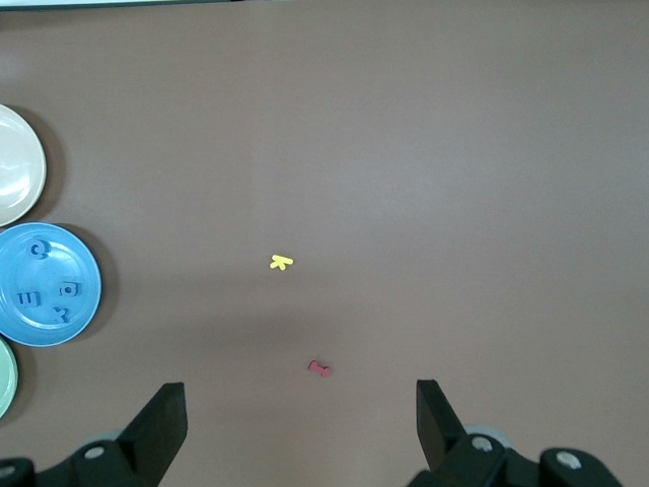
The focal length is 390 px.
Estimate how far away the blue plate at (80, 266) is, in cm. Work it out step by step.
Actual span: about 19.4 cm
Edge pixels: (51, 224), (51, 345)
Span in pixels = 345 - 224 = 121 px
Depth = focal length * actual span / span in pixels = 390 * 19.4 / 121 = 62.5 cm
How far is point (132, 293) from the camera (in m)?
0.641
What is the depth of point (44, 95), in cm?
62.3
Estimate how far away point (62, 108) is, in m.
0.624
